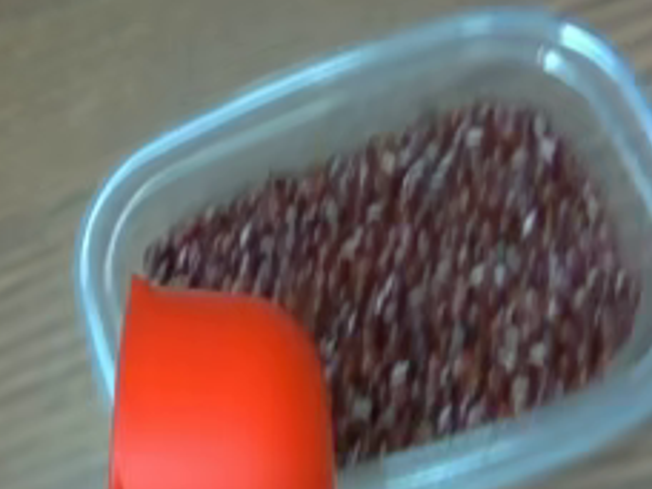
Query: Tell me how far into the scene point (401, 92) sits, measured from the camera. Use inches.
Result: 11.1 inches from the camera.
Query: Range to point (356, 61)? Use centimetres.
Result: Close to 26.4 centimetres.
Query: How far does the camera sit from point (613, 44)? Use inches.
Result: 13.2 inches, roughly.
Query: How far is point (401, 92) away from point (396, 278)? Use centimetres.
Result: Close to 5.4 centimetres.
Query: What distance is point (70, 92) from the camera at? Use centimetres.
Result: About 35.1 centimetres.
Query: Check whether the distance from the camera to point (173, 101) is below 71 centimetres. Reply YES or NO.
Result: YES
